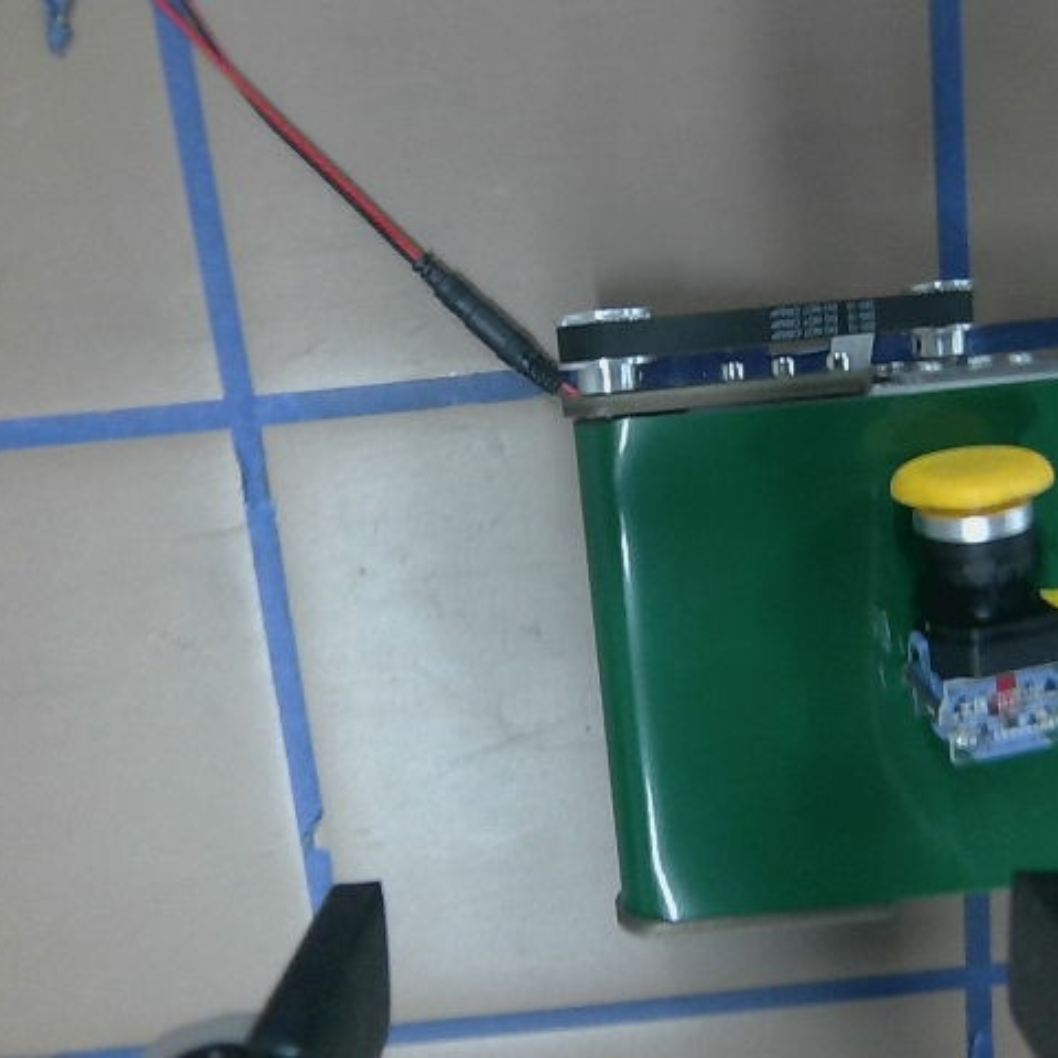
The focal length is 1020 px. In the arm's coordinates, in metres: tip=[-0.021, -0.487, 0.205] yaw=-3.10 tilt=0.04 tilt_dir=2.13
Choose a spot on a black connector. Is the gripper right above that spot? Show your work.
Black connector: at (494, 329)
Spot straight below the gripper: (648, 672)
Gap right in the image ≈ -0.045 m
Gap up in the image ≈ 0.099 m
Image right, in the arm's axes = (cos(yaw), sin(yaw)) = (cos(-3.10), sin(-3.10)) = (-0.999, -0.042)
Image up, in the arm's axes = (-sin(yaw), cos(yaw)) = (0.042, -0.999)
Move = gap right × image right + gap up × image up = -0.045 × (-0.999, -0.042) + 0.099 × (0.042, -0.999) = (0.049, -0.097) m
Goal = tip + move = (-0.021, -0.487) + (0.049, -0.097) = (0.028, -0.584) m
Length of the move = √(0.049² + (-0.097)²) = 0.109 m
Lined up (within 0.02 m)? 0.109 ≥ 0.02, so no
